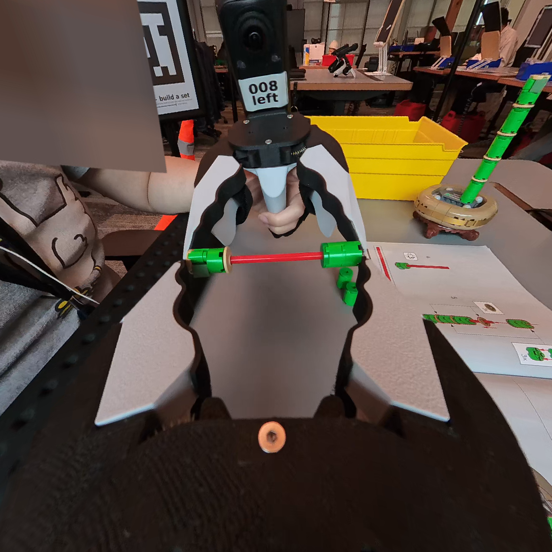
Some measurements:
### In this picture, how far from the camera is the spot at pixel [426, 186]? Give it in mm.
416 millimetres

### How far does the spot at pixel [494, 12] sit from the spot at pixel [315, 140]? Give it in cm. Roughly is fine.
365 centimetres

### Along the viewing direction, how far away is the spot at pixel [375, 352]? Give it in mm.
73 millimetres

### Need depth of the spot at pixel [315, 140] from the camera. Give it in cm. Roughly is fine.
19 centimetres

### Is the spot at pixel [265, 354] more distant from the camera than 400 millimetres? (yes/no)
No

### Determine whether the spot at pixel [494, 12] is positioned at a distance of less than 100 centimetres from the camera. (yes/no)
No

